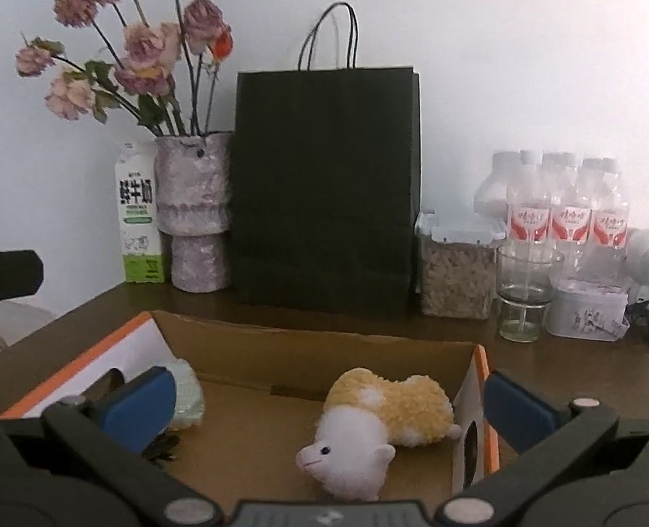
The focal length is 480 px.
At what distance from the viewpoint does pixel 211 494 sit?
0.32 m

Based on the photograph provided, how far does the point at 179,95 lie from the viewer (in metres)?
0.68

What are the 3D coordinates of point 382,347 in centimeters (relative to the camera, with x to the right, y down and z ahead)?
(5.3, 7.6, 42.3)

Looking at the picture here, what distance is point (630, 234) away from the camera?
23.49 inches

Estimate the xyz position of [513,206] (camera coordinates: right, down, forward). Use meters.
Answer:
(0.265, -0.080, 0.629)

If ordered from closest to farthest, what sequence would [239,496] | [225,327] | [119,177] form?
[239,496] < [225,327] < [119,177]

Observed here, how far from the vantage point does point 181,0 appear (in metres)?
0.71

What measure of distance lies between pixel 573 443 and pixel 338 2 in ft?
2.26

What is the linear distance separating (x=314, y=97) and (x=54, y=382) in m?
0.46

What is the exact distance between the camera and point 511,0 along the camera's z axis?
22.75 inches

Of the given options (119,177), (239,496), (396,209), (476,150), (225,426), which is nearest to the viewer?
(239,496)

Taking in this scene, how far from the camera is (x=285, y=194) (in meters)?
0.64

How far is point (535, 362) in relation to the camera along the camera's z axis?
50.6cm

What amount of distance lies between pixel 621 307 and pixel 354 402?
40.4cm

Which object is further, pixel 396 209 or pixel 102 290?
pixel 102 290

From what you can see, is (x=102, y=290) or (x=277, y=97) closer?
(x=277, y=97)

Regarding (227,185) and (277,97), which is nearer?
(277,97)

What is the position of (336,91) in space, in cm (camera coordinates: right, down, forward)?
(1.5, -22.3, 59.0)

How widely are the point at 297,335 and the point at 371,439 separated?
0.14m

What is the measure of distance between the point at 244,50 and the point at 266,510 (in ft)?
2.51

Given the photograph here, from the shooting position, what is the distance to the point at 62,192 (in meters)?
0.90

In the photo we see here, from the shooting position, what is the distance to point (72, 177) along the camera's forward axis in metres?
0.88

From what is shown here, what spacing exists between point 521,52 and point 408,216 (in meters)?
0.30
